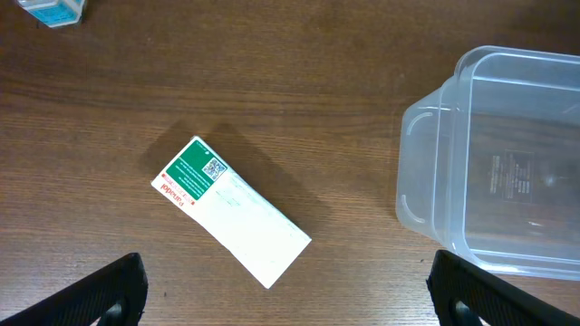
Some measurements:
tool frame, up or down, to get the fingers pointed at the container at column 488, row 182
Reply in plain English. You'd move down.
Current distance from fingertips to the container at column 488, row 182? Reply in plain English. The gap is 0.255 metres.
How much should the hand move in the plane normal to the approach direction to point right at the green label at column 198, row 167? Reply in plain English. Go 0.070 metres left and 0.029 metres down.
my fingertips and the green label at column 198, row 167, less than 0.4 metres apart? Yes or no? yes
